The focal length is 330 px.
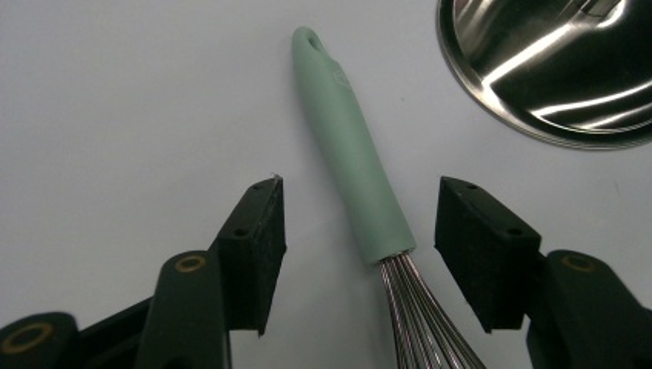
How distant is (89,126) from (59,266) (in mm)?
72

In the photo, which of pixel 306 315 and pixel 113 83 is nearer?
pixel 306 315

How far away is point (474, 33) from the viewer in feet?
0.61

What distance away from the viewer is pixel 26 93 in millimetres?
181

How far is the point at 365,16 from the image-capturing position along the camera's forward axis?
7.63 inches

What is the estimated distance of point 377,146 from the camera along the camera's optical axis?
0.17 metres

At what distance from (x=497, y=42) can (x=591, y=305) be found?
0.17 m

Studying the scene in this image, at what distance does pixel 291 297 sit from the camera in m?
0.15

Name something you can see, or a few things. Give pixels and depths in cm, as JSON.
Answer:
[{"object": "mint-green handle", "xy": [349, 154], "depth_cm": 14.3}]

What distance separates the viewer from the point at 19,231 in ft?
0.52

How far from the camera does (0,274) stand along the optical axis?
152 mm

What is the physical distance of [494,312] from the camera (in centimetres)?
7.5

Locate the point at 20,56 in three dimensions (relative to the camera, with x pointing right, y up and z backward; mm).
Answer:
(-173, 73, -188)

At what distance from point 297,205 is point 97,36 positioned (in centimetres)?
15.6

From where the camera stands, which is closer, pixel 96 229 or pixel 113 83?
pixel 96 229

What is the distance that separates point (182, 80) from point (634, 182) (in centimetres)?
23.8

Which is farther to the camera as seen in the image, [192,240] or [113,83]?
[113,83]

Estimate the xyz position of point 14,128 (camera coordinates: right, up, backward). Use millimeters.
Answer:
(-164, 30, -174)
